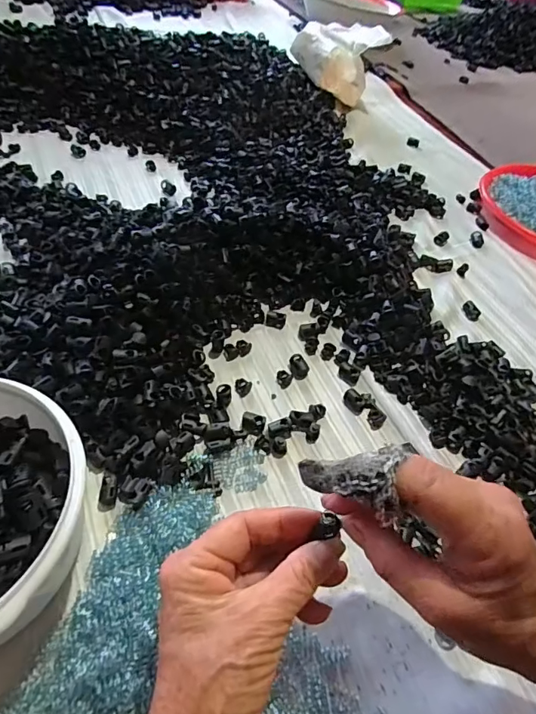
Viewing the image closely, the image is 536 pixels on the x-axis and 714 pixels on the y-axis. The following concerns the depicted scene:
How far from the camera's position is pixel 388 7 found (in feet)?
3.33

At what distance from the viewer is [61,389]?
0.35 meters

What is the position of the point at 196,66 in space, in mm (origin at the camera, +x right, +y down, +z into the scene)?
(-107, -437, 693)

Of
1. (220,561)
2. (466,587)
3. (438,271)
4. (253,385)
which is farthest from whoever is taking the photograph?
(438,271)

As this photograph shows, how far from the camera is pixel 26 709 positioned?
0.25 m

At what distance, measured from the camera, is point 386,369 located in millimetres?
427

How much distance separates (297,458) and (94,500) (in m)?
0.15

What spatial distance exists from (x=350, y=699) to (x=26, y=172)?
0.63m

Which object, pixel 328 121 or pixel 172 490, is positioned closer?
pixel 172 490

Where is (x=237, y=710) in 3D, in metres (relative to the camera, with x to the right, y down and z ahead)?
(-0.013, 0.146, 0.190)

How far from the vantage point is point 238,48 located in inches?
29.35

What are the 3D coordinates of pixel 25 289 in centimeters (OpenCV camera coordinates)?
(-22.4, -6.2, 42.4)

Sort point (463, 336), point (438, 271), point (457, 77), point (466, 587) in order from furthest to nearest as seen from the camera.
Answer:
1. point (457, 77)
2. point (438, 271)
3. point (463, 336)
4. point (466, 587)

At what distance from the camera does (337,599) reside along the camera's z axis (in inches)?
12.13

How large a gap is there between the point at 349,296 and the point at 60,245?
294 millimetres

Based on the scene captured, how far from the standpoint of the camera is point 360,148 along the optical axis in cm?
71.7

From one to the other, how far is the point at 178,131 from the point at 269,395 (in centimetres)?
43.7

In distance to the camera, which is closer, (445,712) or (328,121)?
(445,712)

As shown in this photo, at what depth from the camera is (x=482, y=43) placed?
1.01m

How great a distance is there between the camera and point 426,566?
21.0cm

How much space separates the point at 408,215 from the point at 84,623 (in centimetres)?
56.7

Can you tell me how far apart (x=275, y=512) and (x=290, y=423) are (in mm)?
140

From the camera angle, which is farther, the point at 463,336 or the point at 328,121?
the point at 328,121
